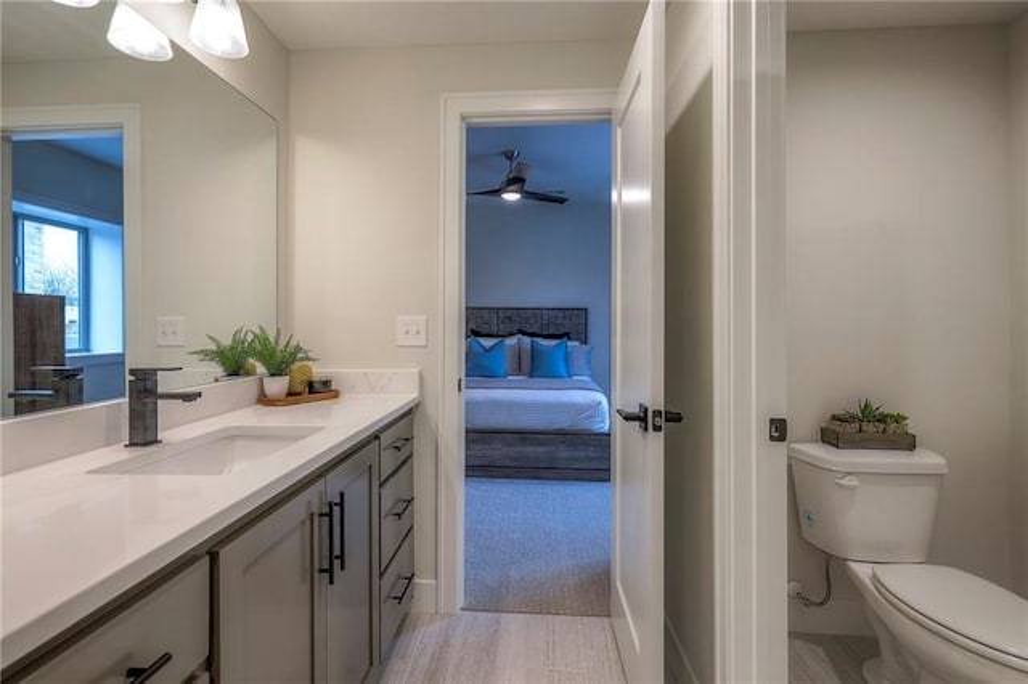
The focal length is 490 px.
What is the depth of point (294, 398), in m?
1.85
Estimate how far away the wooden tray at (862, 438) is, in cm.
173.3
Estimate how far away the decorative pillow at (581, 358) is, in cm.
540.6
